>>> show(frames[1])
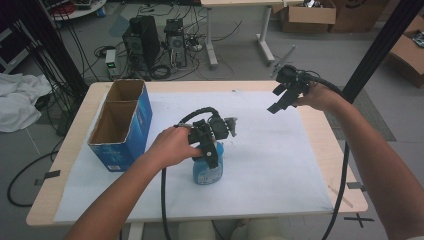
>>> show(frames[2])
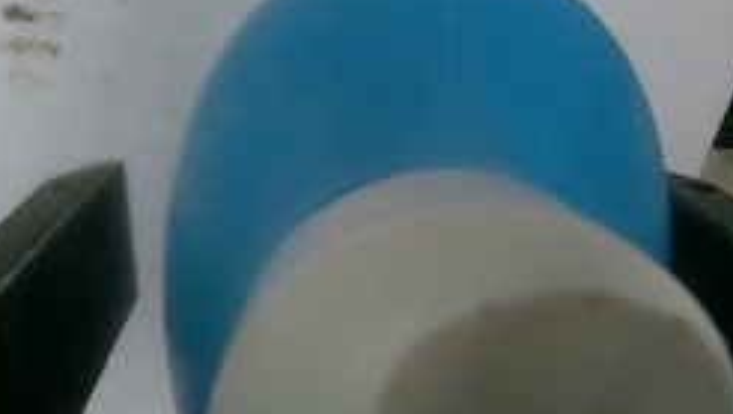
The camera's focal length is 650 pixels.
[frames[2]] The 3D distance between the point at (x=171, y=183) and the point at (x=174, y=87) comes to 3.3 centimeters.
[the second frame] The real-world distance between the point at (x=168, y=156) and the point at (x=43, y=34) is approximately 5.8 centimeters.
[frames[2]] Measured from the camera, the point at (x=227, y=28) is 20.8 centimeters away.
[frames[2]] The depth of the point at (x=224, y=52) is 20.8 centimeters.
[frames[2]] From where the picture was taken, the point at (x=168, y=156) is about 21.8 centimeters away.
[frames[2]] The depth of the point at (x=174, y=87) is 21.1 centimeters.
